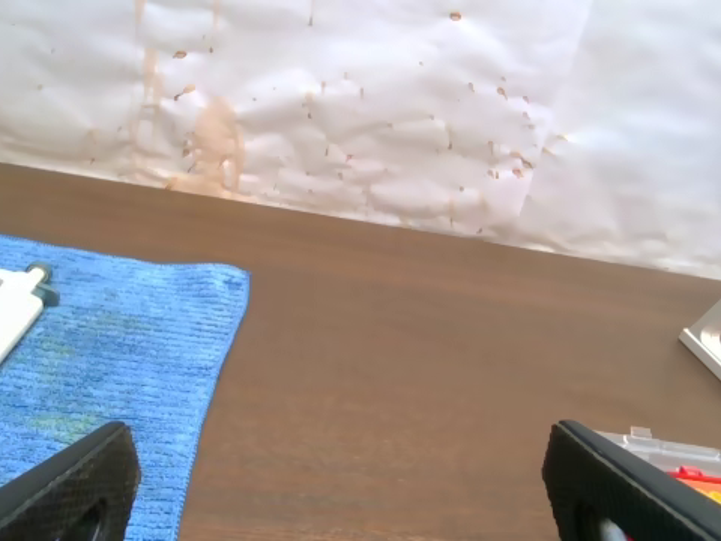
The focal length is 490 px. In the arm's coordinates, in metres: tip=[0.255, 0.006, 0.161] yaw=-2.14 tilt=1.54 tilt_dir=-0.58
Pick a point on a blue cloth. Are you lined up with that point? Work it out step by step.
Blue cloth: at (120, 352)
Going straight down, the gripper lands: below the picture
Offset right in the picture ≈ -0.132 m
Offset up in the picture ≈ 0.198 m
Picture right, in the arm's axes = (cos(yaw), sin(yaw)) = (cos(-2.14), sin(-2.14)) = (-0.539, -0.842)
Picture up, in the arm's axes = (-sin(yaw), cos(yaw)) = (0.842, -0.539)
Move = offset right × picture right + offset up × picture up = -0.132 × (-0.539, -0.842) + 0.198 × (0.842, -0.539) = (0.238, 0.004) m
Target = tip + move = (0.255, 0.006) + (0.238, 0.004) = (0.493, 0.010) m
Length of the move = √(0.238² + 0.004²) = 0.238 m
Lined up (within 0.02 m)? 0.238 ≥ 0.02, so no
